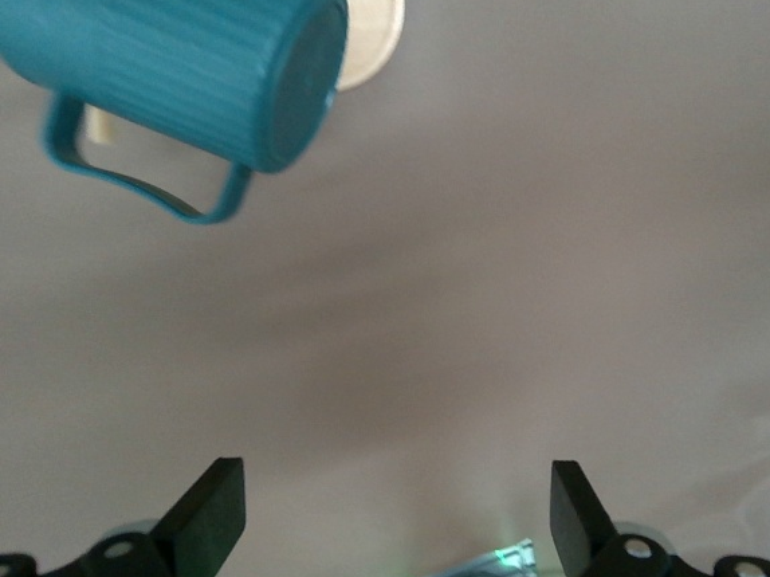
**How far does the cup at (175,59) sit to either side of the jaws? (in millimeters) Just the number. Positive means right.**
-72

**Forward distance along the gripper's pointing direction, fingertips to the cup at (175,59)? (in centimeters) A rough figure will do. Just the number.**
1

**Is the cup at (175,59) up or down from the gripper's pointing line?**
up

